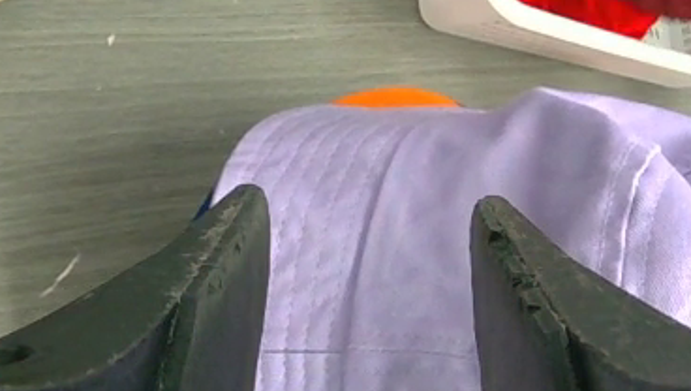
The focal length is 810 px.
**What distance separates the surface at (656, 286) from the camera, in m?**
0.180 m

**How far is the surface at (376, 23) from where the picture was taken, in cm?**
52.0 cm

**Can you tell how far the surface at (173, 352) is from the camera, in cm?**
8.3 cm

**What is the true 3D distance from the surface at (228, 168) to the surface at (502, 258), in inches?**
6.1 in

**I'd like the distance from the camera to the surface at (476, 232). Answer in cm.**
13.1 cm

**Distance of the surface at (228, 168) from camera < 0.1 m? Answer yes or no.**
no

